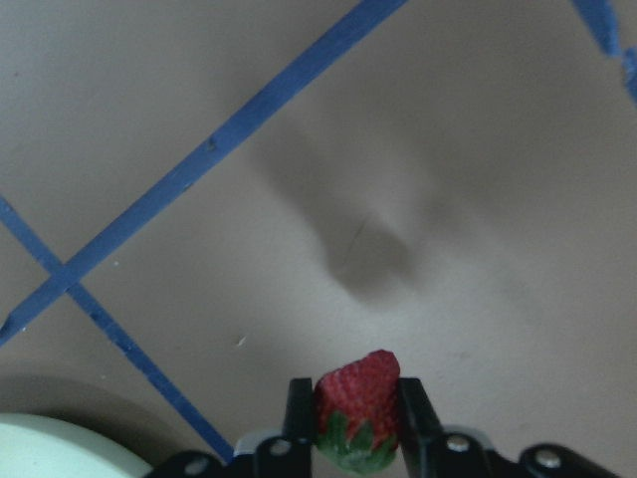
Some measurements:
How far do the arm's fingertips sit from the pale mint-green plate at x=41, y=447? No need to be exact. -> 18 centimetres.
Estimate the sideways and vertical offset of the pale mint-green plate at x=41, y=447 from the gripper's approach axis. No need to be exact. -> 16 centimetres to the left and 6 centimetres down.
